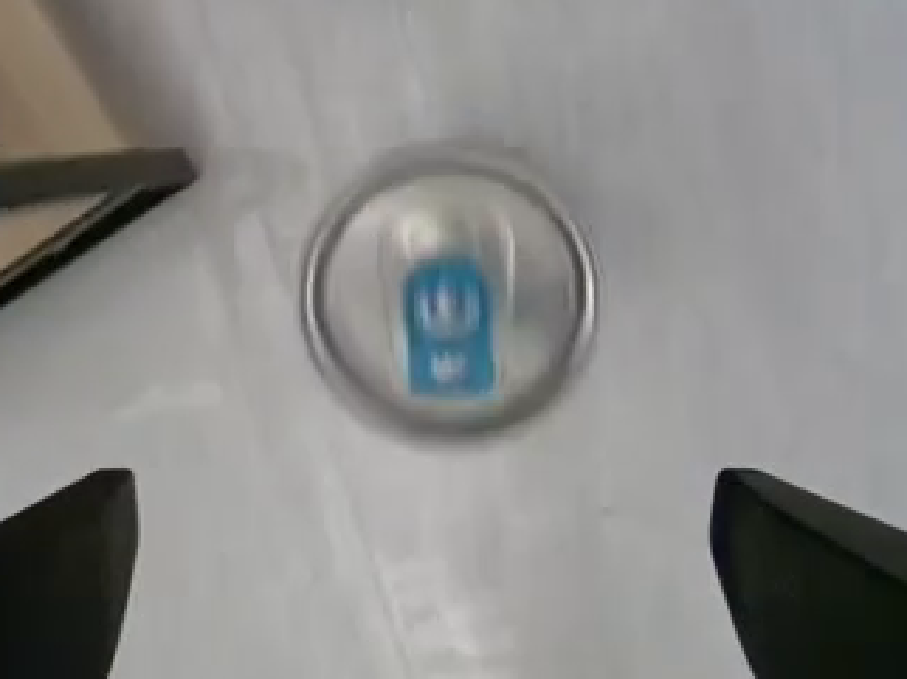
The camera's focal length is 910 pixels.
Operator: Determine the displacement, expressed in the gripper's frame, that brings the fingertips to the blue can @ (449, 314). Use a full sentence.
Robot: Measured from the fingertips in the end effector's frame, the blue can @ (449, 314) lies 2.6 cm right, 3.3 cm down and 17.8 cm forward.
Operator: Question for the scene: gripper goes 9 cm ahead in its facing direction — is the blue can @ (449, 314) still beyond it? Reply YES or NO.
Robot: YES
